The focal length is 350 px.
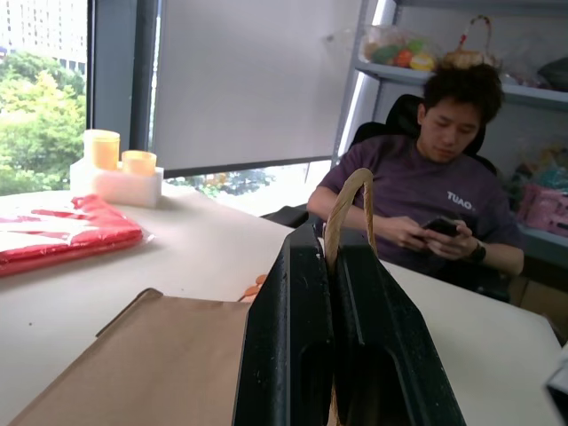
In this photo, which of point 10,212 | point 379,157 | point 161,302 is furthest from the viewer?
point 379,157

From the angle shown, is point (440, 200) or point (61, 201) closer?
point (61, 201)

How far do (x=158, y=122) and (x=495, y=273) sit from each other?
975 mm

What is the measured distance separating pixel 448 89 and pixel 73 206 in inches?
33.35

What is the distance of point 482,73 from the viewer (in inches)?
32.57

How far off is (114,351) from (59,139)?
3.098ft

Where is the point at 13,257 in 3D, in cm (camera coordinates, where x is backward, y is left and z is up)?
(-37.5, 29.5, -4.9)

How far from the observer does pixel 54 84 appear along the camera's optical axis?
0.949m

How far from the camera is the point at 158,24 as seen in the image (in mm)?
878

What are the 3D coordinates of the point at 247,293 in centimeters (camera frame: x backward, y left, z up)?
(-42.8, 4.6, -9.8)

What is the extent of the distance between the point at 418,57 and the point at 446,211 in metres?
0.782

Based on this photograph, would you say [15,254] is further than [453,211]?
No

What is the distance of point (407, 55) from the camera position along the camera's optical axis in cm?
142.0

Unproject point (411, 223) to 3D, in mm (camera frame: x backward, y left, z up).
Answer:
(-824, -298, -24)

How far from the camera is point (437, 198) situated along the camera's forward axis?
0.945m

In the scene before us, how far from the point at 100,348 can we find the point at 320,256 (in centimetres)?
28.8

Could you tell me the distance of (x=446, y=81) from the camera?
33.77 inches

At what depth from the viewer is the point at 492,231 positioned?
933 millimetres

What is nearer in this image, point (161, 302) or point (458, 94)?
point (161, 302)

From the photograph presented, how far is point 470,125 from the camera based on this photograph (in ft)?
2.813

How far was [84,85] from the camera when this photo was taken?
966mm

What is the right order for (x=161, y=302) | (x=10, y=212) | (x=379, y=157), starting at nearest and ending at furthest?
(x=161, y=302) < (x=10, y=212) < (x=379, y=157)

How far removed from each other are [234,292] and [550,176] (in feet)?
4.814
